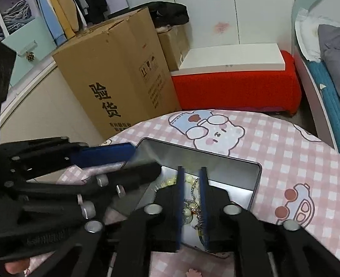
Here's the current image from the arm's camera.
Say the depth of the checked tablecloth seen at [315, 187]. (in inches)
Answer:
7.2
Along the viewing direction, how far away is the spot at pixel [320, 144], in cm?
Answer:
21.5
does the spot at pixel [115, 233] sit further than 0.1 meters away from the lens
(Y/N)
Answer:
N
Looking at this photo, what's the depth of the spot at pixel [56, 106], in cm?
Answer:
88.0
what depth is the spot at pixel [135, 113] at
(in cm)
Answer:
91.4
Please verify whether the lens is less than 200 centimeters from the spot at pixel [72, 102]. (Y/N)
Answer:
Y
